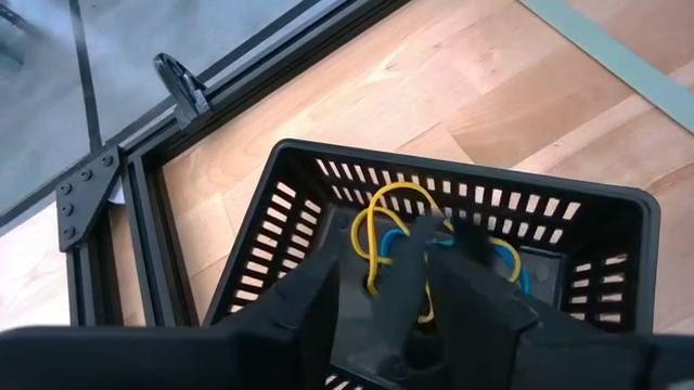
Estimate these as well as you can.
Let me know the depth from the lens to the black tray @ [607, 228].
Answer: 13.0 cm
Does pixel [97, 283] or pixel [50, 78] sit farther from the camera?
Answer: Pixel [50, 78]
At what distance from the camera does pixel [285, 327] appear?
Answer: 5.8 cm
